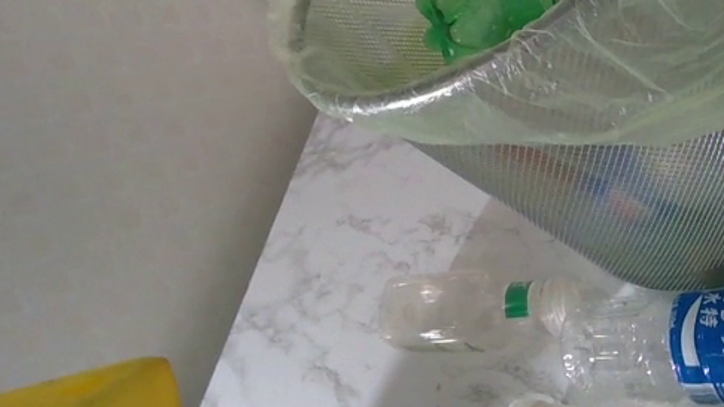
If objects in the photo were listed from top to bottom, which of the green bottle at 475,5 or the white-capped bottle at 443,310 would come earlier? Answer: the green bottle
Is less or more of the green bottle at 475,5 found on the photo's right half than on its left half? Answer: more
